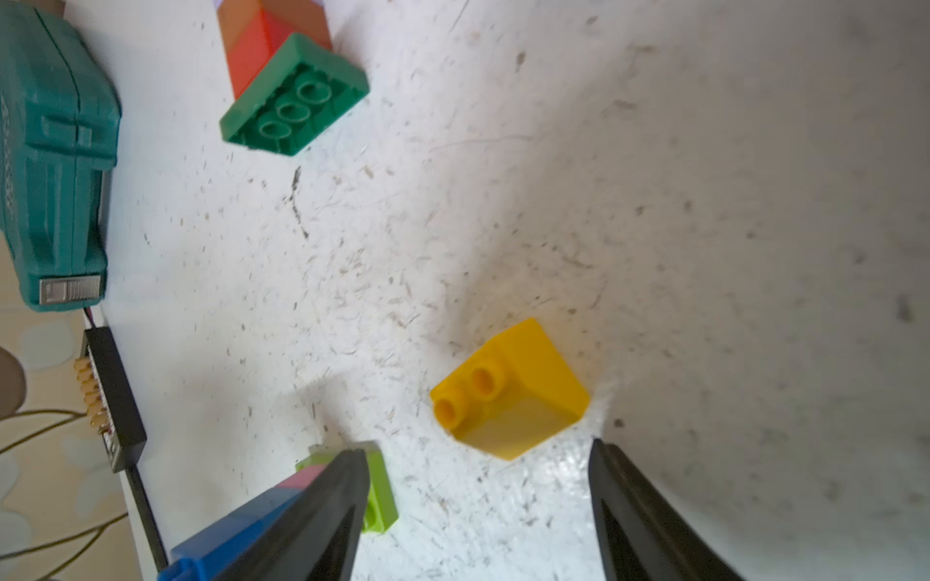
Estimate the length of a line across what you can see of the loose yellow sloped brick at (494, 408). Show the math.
True size ≈ 4.1 cm
Endpoints: (454, 437), (563, 360)
Apparent size = √((563 - 454)² + (437 - 360)²) = 133 px
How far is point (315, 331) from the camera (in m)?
0.178
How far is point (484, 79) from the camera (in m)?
0.116
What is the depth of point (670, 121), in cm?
9.0
